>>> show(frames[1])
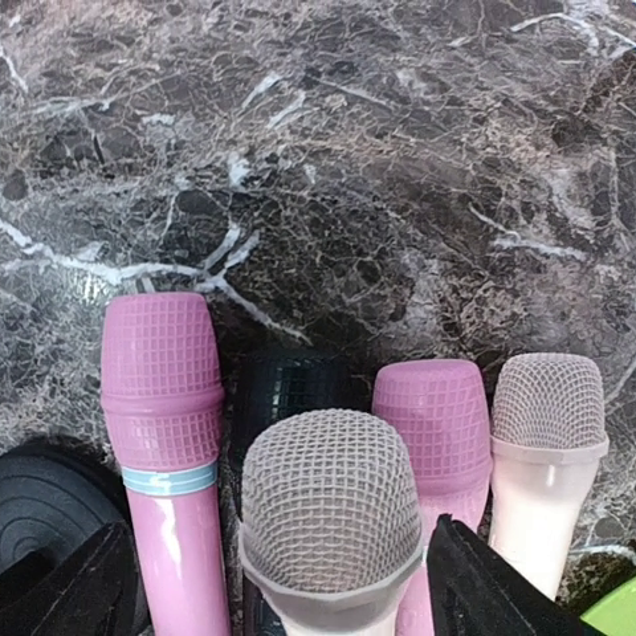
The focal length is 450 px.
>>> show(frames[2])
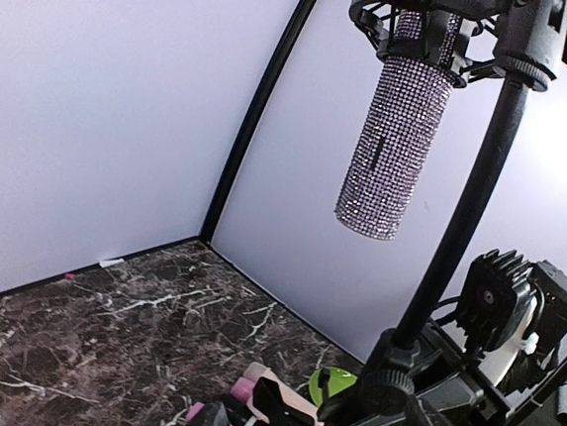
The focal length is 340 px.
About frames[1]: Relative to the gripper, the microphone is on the right.
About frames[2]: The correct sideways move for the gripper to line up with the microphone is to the right.
